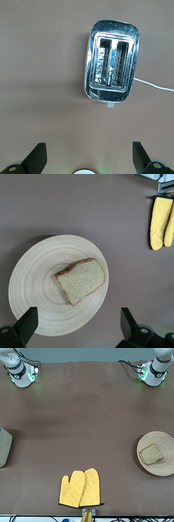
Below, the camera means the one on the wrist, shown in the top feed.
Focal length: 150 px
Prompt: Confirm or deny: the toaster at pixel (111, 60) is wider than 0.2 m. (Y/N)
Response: N

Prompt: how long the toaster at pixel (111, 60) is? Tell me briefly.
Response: In real life, the toaster at pixel (111, 60) is about 0.245 m long.

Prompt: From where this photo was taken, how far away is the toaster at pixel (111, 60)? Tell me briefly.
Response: The toaster at pixel (111, 60) has a depth from the camera of 0.456 m.

